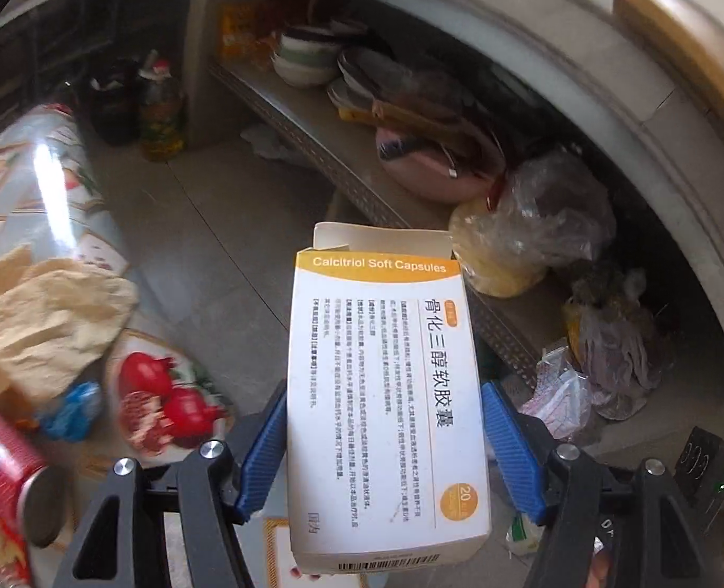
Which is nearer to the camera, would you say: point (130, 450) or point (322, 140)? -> point (130, 450)
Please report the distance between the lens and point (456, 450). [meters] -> 0.095
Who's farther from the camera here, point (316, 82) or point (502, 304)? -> point (316, 82)
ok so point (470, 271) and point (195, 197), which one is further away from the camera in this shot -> point (195, 197)
